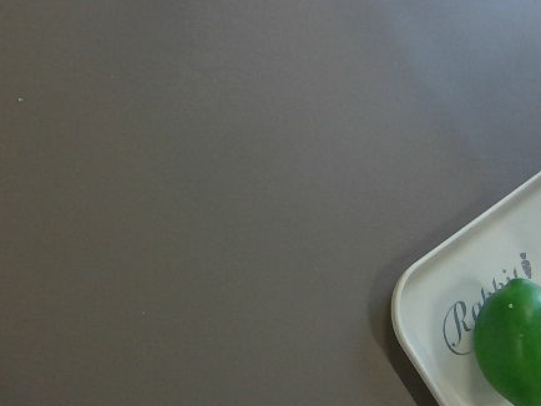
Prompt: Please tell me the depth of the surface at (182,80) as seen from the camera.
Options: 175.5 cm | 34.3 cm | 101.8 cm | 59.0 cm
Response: 34.3 cm

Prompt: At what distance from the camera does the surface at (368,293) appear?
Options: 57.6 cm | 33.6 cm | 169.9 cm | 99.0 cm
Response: 33.6 cm

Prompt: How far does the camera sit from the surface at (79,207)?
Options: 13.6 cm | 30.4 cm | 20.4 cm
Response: 30.4 cm

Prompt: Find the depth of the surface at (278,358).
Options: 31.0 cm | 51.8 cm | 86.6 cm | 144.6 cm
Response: 31.0 cm

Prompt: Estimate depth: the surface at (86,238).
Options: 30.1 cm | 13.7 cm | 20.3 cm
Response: 30.1 cm

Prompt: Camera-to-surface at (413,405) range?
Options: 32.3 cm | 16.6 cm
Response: 32.3 cm

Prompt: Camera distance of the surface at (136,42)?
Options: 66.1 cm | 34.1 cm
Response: 34.1 cm

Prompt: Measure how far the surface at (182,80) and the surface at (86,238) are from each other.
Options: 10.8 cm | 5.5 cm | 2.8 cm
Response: 10.8 cm

